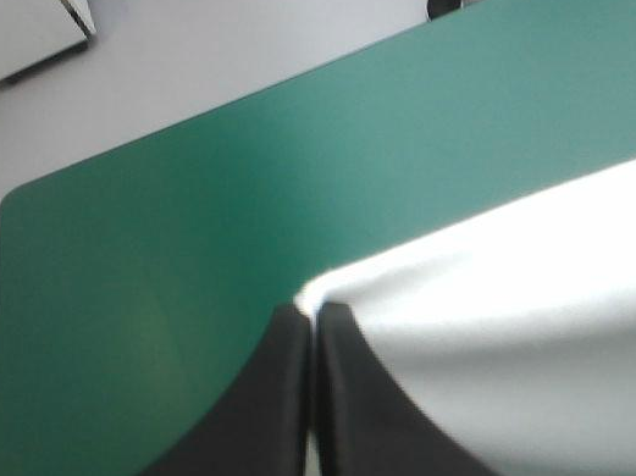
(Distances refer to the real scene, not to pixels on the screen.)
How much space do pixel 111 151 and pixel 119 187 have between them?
57 mm

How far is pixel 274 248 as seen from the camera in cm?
57.9

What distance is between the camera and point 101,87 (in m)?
2.12

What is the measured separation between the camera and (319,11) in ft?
6.71

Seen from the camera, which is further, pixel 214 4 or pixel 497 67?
pixel 214 4

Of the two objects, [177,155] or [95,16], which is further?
[95,16]

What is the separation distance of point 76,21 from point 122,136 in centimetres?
48.3

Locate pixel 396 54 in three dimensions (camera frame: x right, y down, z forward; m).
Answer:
(0.087, -0.205, 0.660)

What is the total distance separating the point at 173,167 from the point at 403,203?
0.848 feet

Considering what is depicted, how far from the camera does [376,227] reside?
22.16 inches

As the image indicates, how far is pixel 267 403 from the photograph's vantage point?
8.3 cm

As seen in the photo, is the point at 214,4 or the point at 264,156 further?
the point at 214,4

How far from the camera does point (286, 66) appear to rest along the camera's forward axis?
1.95 meters

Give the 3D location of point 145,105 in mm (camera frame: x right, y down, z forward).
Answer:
(-585, -451, 2021)

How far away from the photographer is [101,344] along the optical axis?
57.3 cm

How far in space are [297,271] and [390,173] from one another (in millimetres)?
132

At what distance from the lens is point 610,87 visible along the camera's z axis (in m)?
0.57

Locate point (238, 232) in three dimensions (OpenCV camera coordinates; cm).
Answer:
(-7.9, -0.6, 59.8)

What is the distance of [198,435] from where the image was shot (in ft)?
0.25

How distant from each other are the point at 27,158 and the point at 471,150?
1.87 metres

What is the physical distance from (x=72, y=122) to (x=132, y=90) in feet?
0.77
